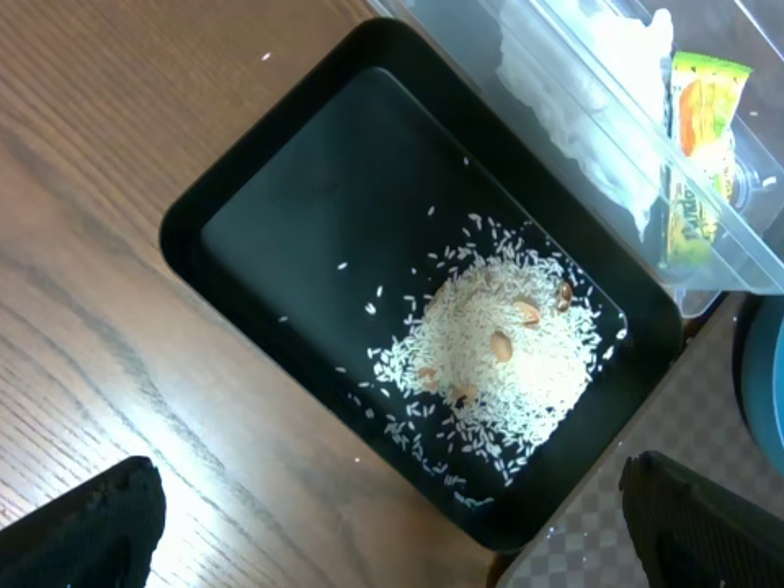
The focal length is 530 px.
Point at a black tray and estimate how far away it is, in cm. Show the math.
Pixel: (379, 146)
Edge pixels: (263, 119), (598, 454)
Apparent span = sqrt((598 - 263)**2 + (454 - 119)**2) = 474 px
Real span ~ 28.2 cm
Depth = focal length * real span / apparent span = 530 * 28.2 / 474 = 31.5 cm
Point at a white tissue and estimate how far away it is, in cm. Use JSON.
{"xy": [551, 80], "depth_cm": 30.3}
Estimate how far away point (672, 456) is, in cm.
36.6
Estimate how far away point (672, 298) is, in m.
0.324
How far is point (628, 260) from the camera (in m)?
0.328
